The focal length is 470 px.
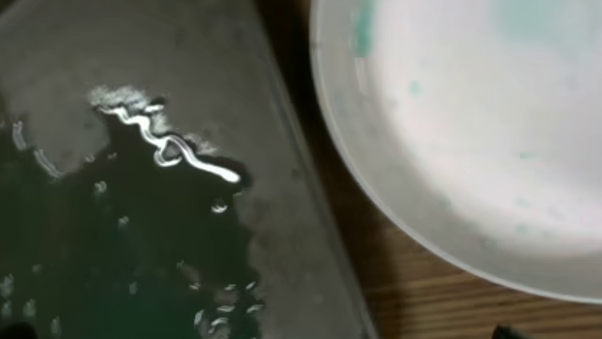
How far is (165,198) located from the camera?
0.261m

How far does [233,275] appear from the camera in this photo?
0.826 feet

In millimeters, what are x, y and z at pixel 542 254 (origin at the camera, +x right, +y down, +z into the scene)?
(94, 33, 189)

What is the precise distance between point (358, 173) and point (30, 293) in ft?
0.900

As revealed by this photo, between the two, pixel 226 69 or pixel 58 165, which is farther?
pixel 58 165

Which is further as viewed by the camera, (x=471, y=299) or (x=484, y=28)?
(x=471, y=299)

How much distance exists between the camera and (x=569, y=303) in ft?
0.637

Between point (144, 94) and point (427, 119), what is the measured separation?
0.152 m

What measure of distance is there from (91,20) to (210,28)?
8.1 cm

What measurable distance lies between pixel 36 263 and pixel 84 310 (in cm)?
5.1

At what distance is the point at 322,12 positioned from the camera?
0.182 metres

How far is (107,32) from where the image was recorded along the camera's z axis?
256 mm

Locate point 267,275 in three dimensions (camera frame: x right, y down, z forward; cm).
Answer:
(-1.8, 5.6, 24.4)

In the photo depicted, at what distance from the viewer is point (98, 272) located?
0.959 feet

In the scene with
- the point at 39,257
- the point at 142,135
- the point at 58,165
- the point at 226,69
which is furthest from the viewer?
the point at 39,257

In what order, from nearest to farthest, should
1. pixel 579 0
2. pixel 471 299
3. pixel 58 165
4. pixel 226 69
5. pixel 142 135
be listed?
pixel 579 0
pixel 471 299
pixel 226 69
pixel 142 135
pixel 58 165

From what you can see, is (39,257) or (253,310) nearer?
(253,310)

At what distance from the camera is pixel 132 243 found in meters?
0.277

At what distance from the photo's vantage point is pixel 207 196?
0.250 metres

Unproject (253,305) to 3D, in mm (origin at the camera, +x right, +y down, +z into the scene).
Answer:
(-26, 74, 250)

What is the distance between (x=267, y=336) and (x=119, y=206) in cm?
11.7

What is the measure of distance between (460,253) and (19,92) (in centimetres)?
28.1

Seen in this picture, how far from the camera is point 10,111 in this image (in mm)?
299
